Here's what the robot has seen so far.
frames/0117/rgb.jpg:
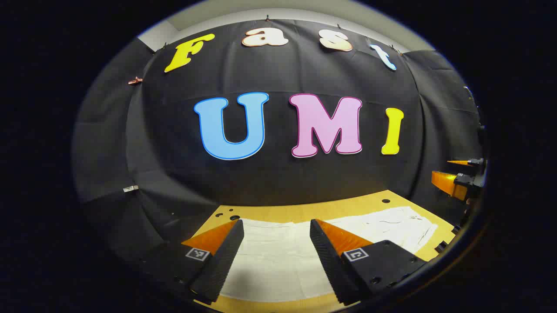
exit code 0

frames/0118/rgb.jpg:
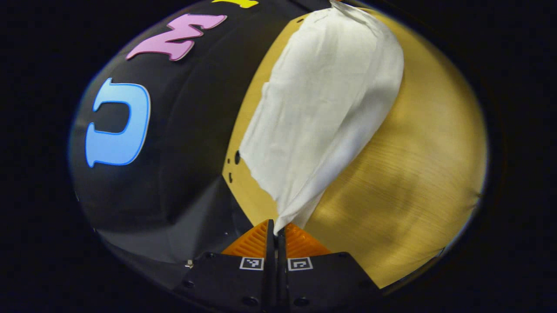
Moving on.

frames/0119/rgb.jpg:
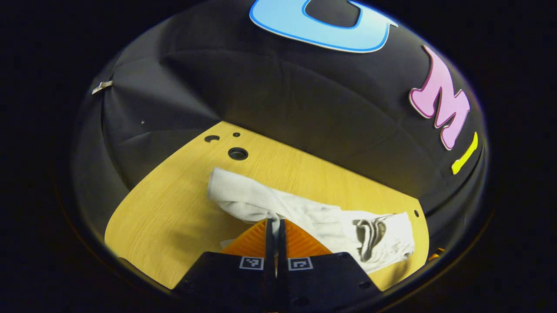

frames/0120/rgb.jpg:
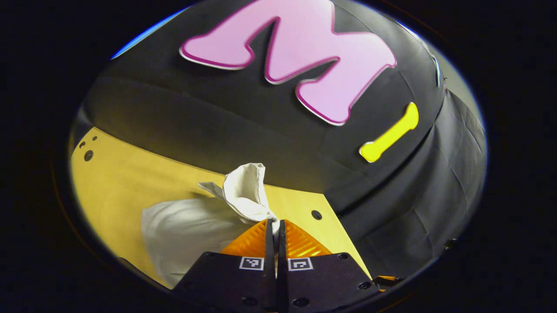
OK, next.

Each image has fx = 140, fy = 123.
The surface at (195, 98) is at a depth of 18.7cm.
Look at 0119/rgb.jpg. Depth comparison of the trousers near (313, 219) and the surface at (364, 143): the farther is the surface at (364, 143).
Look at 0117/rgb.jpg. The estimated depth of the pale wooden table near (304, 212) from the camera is 66.8cm.
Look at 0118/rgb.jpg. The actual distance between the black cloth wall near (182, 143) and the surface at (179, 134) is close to 3.9cm.
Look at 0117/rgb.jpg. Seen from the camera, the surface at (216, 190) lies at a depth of 68.1cm.
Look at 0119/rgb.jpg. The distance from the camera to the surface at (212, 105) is 36.8cm.
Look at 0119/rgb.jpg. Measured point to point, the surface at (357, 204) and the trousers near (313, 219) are 19.1cm apart.
